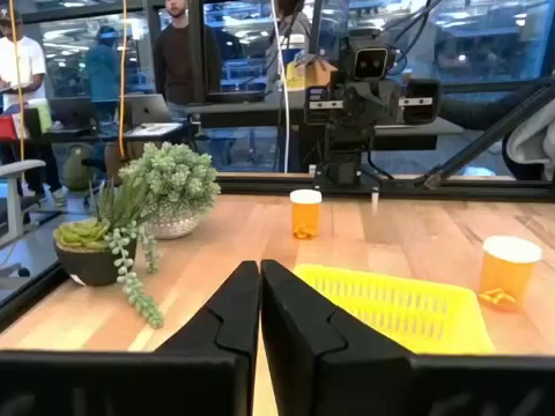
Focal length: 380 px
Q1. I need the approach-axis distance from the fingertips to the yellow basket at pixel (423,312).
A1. about 0.191 m

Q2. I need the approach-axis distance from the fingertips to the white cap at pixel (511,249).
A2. about 0.236 m

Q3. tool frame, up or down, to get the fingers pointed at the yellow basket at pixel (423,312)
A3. down

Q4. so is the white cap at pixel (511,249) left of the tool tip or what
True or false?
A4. false

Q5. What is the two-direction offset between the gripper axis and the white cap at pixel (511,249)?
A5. 0.273 m to the right, 0.104 m down

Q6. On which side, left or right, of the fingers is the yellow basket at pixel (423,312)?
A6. right

